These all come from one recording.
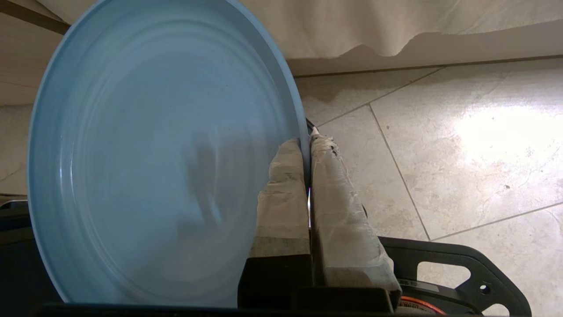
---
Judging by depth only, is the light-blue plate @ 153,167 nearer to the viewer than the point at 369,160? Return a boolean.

True

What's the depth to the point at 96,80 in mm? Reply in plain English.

The point at 96,80 sits 182 millimeters from the camera.

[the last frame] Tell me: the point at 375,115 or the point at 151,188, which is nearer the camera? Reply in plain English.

Of the point at 375,115 and the point at 151,188, the lower depth value goes to the point at 151,188.

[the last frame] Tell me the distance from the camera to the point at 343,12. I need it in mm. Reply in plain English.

From where the picture was taken, the point at 343,12 is about 290 millimeters away.

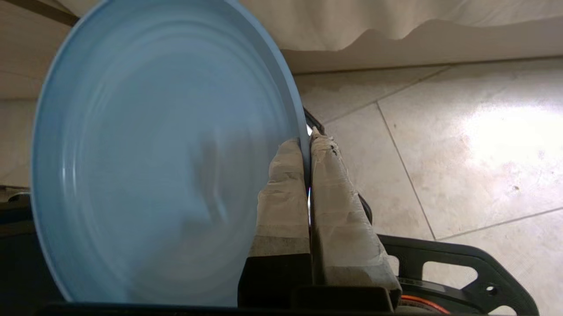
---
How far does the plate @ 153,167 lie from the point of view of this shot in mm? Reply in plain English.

Seen from the camera, the plate @ 153,167 lies at a depth of 187 millimeters.

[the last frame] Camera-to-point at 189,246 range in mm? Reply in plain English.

From the lens, the point at 189,246 is about 178 millimeters away.

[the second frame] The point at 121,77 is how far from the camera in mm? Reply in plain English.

Along the camera's viewing axis, the point at 121,77 is 185 millimeters out.

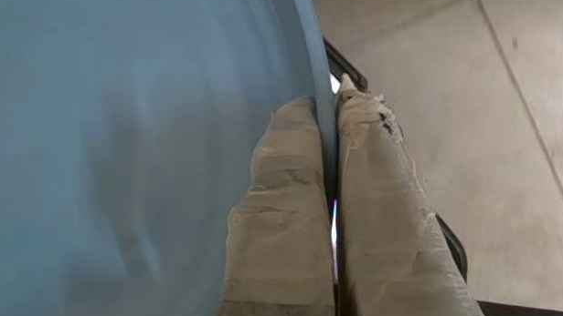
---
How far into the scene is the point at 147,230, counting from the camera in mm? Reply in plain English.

The point at 147,230 has a depth from the camera of 175 millimeters.

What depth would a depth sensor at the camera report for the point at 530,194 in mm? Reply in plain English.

Relative to the camera, the point at 530,194 sits at a depth of 629 millimeters.

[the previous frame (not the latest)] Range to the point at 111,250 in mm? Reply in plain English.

The camera depth at the point at 111,250 is 187 millimeters.

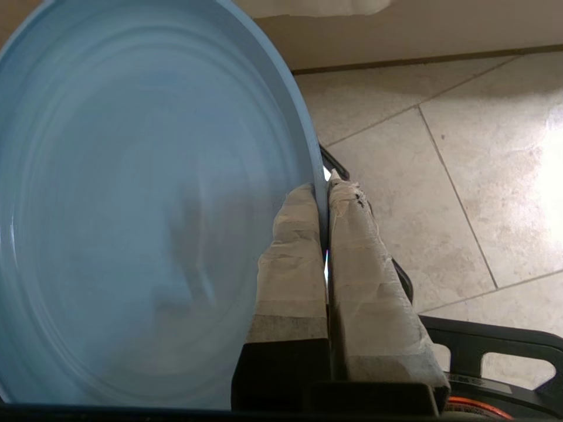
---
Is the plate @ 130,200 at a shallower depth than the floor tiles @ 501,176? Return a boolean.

True

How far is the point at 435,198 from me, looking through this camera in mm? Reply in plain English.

The distance from the camera to the point at 435,198 comes out to 628 millimeters.

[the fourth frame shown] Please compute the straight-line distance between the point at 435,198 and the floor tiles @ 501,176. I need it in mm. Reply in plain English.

The point at 435,198 and the floor tiles @ 501,176 sit about 106 millimeters from each other.

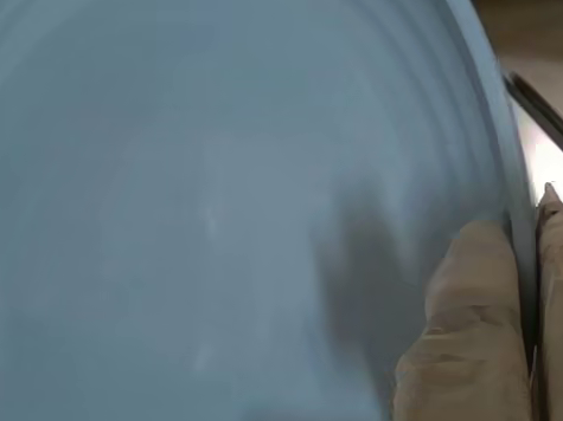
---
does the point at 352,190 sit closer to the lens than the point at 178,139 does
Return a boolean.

True

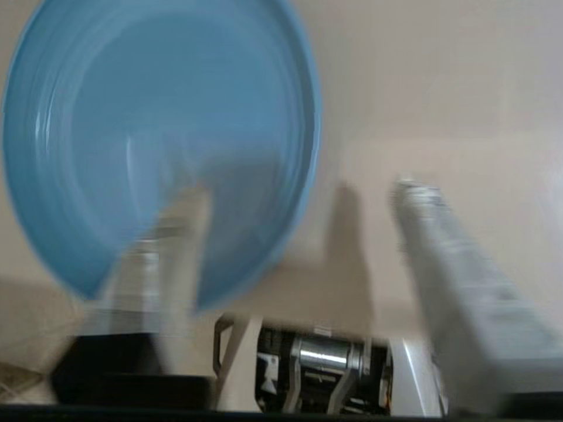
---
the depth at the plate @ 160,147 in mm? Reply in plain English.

The camera sees the plate @ 160,147 at a depth of 214 millimeters.

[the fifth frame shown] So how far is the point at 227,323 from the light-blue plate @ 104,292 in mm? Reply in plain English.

The real-world distance between the point at 227,323 and the light-blue plate @ 104,292 is approximately 36 millimeters.

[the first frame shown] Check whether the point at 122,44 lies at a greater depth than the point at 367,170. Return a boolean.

False

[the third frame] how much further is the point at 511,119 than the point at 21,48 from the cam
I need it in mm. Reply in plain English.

Depth-wise, the point at 511,119 exceeds the point at 21,48 by 446 millimeters.

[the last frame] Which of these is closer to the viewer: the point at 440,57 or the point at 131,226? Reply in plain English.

From the camera's viewpoint, the closer of the point at 440,57 and the point at 131,226 is the point at 440,57.

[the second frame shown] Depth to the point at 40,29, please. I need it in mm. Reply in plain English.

Looking through the camera, the point at 40,29 is about 350 millimeters away.

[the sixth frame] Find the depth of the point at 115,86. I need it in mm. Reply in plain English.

The range from the camera to the point at 115,86 is 221 millimeters.

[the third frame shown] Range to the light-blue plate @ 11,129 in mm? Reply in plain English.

The distance from the camera to the light-blue plate @ 11,129 is 188 millimeters.

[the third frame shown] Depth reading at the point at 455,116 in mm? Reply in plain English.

From the look of it, the point at 455,116 is 653 millimeters from the camera.

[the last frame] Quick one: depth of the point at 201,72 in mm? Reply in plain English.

The point at 201,72 has a depth from the camera of 204 millimeters.

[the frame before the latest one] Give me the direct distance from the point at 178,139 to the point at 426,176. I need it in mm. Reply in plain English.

A straight line from the point at 178,139 to the point at 426,176 would be 69 millimeters long.

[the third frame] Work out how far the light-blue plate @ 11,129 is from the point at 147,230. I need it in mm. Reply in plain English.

As the crow flies, the light-blue plate @ 11,129 to the point at 147,230 is 57 millimeters.

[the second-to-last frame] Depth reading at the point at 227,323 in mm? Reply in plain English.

The distance from the camera to the point at 227,323 is 193 millimeters.

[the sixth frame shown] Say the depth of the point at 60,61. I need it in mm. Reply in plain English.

The camera is separated from the point at 60,61 by 221 millimeters.

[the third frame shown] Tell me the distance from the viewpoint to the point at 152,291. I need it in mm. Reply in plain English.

From the lens, the point at 152,291 is about 174 millimeters away.

